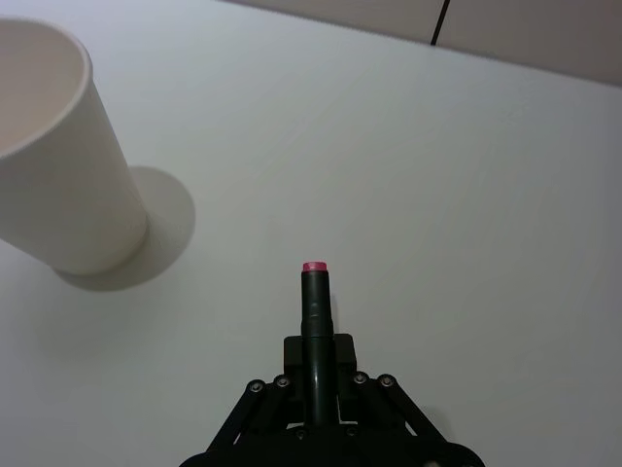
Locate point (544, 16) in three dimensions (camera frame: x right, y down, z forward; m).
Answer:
(0.189, -0.174, 0.303)

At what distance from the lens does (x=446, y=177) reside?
0.271 metres

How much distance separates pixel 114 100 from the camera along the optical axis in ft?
0.984

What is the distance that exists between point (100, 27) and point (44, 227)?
0.261m

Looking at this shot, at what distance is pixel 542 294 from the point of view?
23.0cm

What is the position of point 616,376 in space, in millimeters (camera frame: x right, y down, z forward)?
(169, 78, 209)

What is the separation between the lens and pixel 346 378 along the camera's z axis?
5.93 inches

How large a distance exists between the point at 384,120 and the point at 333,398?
8.52 inches

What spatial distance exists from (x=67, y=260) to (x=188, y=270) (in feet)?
0.208

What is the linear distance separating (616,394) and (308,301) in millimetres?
179

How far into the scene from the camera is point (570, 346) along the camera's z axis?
0.215m

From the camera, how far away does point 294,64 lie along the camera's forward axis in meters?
0.326

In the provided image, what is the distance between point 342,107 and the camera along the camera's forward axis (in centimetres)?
30.3

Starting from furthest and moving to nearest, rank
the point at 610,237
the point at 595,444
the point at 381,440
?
the point at 610,237
the point at 595,444
the point at 381,440

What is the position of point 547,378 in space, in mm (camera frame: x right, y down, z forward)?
(130, 79, 207)

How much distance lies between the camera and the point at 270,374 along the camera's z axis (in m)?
0.204

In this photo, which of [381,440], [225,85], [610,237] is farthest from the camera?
[225,85]

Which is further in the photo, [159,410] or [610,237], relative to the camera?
[610,237]

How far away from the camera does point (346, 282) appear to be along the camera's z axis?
23.1 cm

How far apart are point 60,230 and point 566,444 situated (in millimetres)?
268

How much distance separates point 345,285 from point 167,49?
0.856 ft

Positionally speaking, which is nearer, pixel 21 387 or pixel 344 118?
pixel 21 387

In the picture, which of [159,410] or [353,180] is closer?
[159,410]
